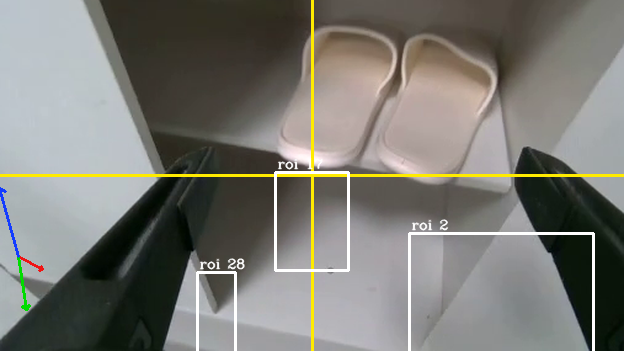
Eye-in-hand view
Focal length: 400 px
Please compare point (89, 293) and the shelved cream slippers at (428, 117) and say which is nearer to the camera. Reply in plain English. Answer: That would be point (89, 293).
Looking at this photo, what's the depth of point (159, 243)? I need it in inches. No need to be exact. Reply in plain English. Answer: Around 3in.
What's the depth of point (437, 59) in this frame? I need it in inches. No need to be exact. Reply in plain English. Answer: Estimated at 15in.
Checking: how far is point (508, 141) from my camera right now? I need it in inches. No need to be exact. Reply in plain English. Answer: Approximately 13in.
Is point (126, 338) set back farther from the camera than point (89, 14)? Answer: No
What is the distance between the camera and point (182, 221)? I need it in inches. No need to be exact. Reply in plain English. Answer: Point (182, 221) sits about 4in away.
